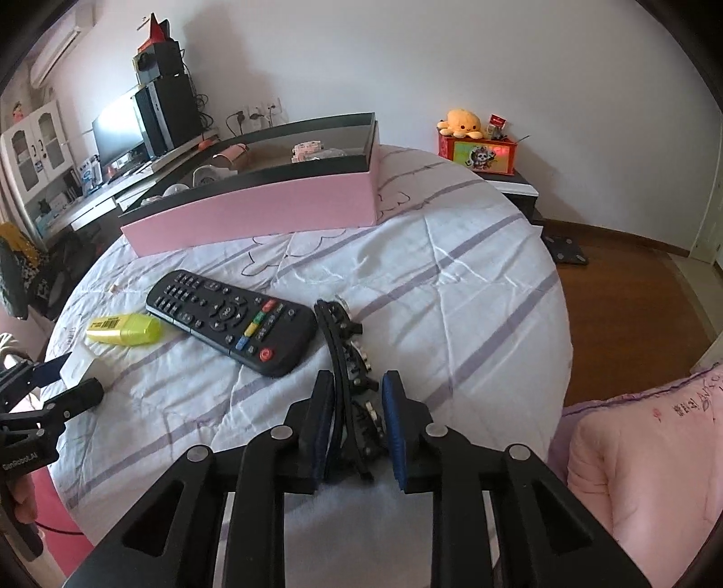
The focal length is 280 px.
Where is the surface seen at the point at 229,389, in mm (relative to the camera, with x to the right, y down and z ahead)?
(-63, 39, 125)

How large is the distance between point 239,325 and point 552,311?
17.7 centimetres

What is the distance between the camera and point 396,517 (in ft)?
0.26

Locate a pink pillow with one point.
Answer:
[642, 471]

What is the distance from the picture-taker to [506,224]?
0.626ft

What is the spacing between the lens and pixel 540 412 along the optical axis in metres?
0.10

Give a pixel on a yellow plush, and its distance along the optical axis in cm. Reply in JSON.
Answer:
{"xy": [462, 121], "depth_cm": 85.9}

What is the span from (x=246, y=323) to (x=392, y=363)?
79 mm

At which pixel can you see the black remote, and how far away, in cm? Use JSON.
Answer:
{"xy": [231, 315], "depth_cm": 14.6}

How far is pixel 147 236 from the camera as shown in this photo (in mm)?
226

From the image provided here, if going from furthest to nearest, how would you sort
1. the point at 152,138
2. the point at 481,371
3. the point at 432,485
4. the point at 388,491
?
the point at 152,138 → the point at 481,371 → the point at 388,491 → the point at 432,485

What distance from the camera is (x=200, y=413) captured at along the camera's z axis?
11.6 centimetres

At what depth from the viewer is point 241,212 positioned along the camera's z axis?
20.6 cm

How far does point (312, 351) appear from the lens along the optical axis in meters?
0.14

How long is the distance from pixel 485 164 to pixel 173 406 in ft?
4.08

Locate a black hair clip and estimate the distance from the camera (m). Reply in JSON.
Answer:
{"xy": [346, 351], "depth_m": 0.129}

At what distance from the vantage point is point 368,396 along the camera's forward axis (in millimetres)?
113

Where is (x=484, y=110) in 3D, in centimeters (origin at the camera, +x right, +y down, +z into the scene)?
(59.0, -91.4, 93.1)

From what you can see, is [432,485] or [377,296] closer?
[432,485]

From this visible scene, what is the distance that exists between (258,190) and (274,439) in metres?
0.18

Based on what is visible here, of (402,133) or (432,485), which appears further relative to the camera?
(402,133)
